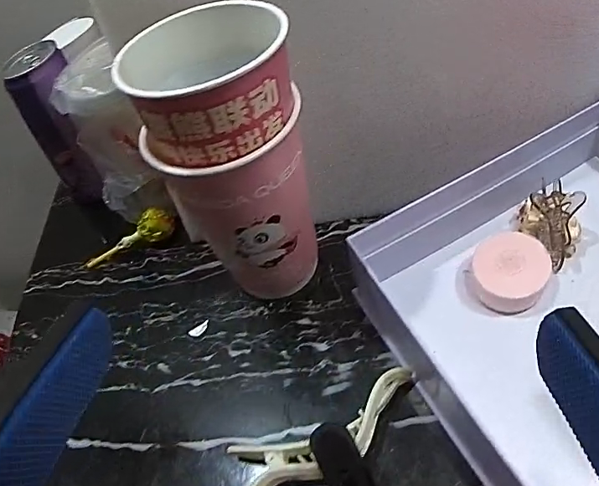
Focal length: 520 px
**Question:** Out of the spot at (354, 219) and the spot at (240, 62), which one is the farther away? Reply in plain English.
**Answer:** The spot at (354, 219) is more distant.

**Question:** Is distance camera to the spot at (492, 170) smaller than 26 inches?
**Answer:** yes

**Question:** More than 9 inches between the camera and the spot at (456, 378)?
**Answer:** yes

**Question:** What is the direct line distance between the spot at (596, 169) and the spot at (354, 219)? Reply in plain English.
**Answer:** Around 7.5 inches.

